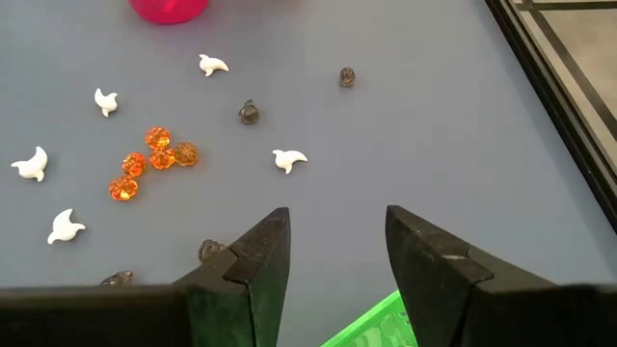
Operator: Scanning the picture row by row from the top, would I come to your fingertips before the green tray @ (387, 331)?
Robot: yes
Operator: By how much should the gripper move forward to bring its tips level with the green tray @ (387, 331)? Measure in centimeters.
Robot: 9.4
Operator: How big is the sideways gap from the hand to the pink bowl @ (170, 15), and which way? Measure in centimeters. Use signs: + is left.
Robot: 18.1
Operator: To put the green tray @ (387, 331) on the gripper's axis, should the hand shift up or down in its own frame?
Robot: down
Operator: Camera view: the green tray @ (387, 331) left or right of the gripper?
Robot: right
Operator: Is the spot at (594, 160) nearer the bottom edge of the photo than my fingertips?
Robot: no
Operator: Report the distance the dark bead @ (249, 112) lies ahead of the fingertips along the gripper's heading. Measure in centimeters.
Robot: 23.5
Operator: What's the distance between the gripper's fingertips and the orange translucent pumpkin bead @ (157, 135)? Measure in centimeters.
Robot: 26.5
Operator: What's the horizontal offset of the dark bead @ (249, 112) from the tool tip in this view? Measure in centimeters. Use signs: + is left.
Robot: 7.1
